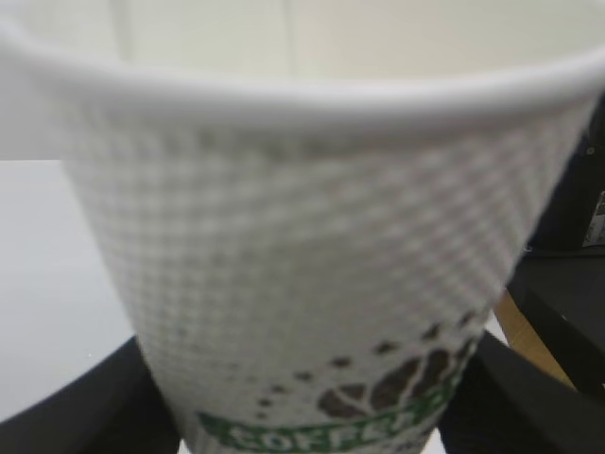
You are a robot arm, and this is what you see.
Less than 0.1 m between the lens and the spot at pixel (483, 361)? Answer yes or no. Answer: Yes.
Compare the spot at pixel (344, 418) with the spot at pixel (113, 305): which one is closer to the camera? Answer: The spot at pixel (344, 418).
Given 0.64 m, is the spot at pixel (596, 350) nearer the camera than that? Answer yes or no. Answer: Yes.
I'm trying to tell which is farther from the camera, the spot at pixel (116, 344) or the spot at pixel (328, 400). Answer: The spot at pixel (116, 344).
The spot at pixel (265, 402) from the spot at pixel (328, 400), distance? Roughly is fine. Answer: 0.01 m.
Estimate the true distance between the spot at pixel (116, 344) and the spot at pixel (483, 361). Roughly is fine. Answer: 0.30 m.
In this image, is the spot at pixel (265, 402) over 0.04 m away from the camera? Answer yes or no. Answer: Yes.
